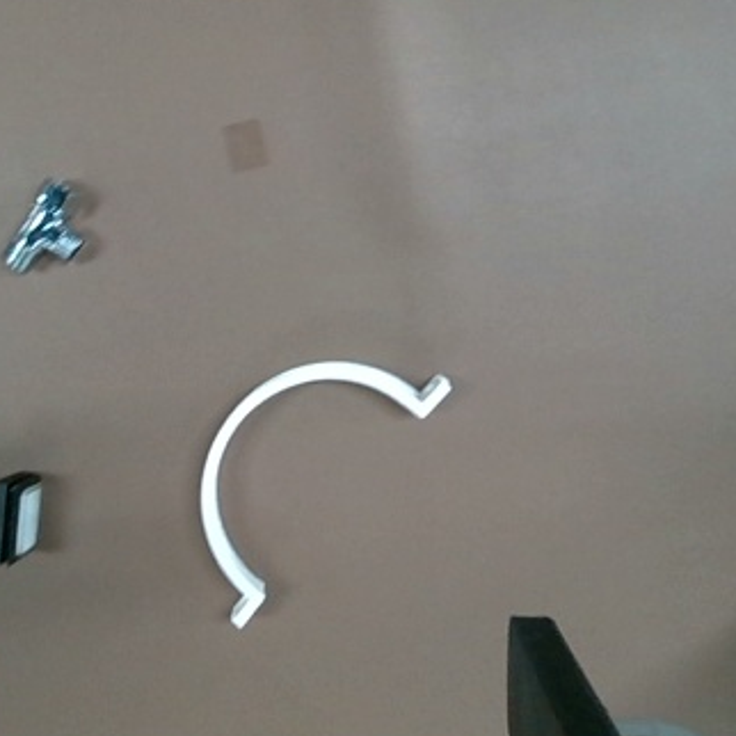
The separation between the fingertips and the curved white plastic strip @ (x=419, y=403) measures 39.4 cm.
